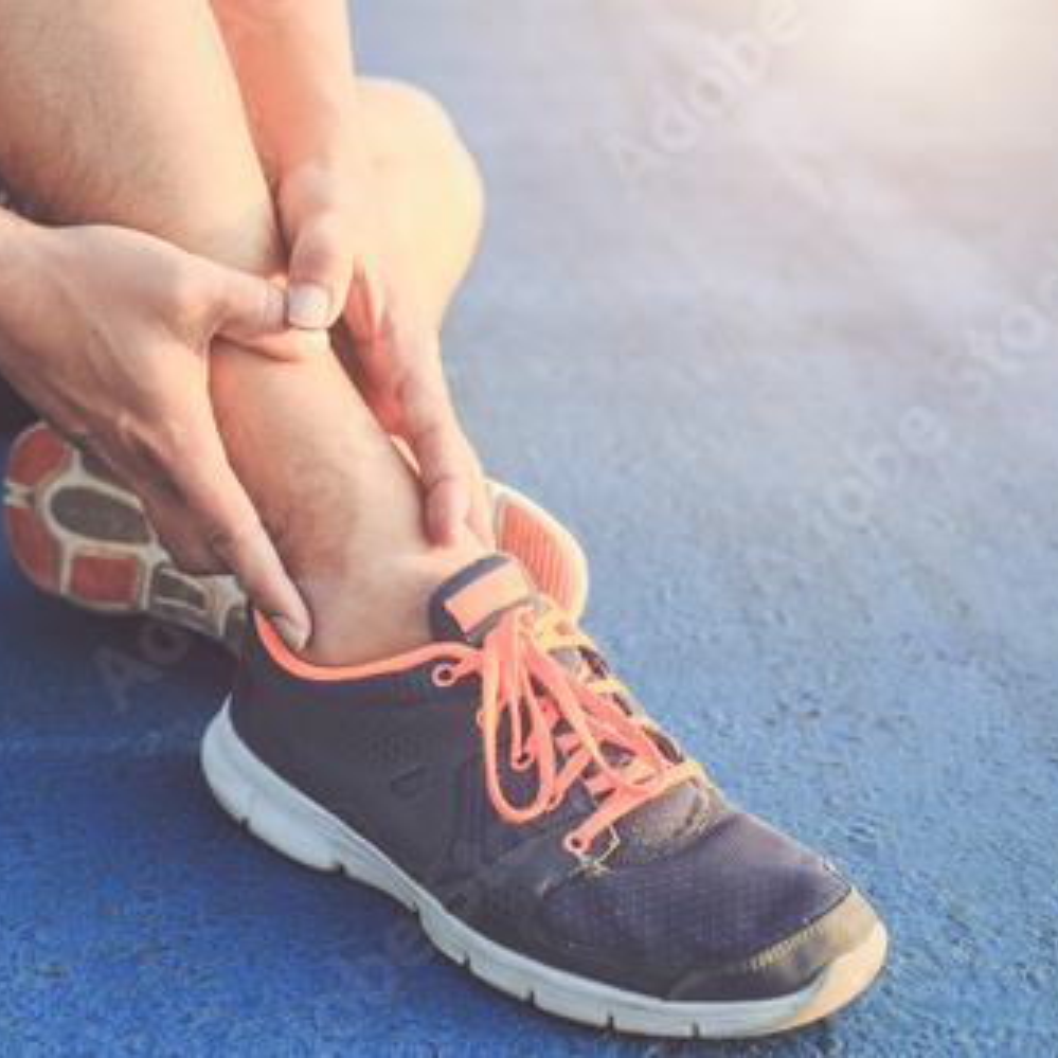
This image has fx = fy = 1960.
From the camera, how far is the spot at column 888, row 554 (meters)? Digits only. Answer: 1.011
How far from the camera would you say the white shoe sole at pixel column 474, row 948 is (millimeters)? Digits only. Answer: 727
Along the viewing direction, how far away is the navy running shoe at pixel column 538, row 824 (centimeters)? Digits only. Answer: 72.4
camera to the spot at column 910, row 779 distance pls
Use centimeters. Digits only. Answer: 83.7
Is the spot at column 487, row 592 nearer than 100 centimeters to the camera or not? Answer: yes
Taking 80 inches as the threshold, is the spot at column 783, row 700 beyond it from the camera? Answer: no
